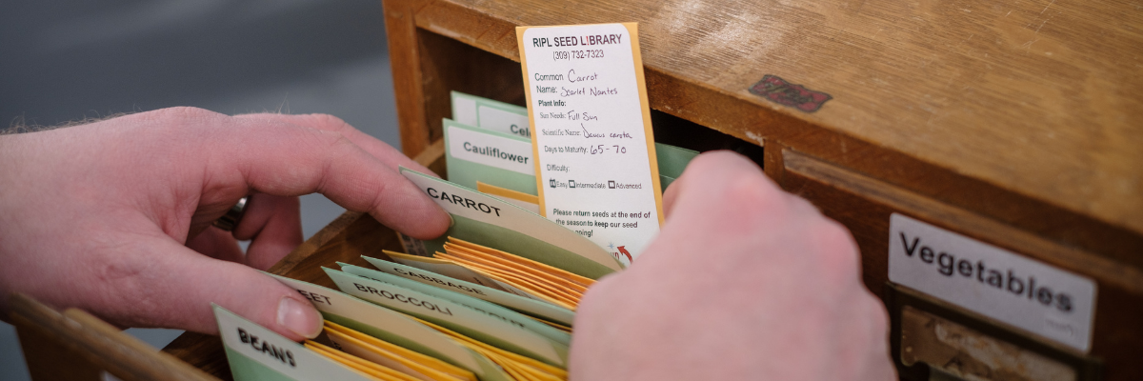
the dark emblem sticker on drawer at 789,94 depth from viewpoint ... 459 mm
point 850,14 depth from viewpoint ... 509 mm
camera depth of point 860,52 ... 481 mm
